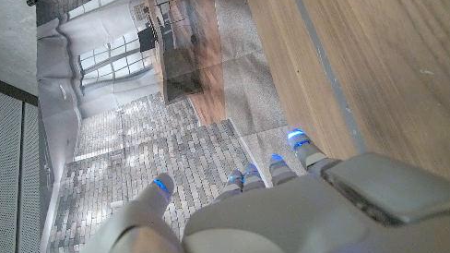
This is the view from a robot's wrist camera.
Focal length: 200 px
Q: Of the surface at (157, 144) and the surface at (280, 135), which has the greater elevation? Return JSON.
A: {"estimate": "surface at (157, 144)"}
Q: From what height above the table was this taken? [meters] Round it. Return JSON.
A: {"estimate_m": 0.12}
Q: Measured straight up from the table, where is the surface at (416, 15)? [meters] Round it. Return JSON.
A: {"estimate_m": 0.00}
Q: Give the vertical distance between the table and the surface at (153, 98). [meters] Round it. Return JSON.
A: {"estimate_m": 0.35}
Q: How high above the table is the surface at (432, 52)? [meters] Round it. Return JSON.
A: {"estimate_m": 0.00}
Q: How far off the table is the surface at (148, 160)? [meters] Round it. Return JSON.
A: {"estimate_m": 0.40}
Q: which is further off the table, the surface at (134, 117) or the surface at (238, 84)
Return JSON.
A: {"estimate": "surface at (134, 117)"}
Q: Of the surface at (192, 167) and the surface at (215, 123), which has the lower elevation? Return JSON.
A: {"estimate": "surface at (215, 123)"}
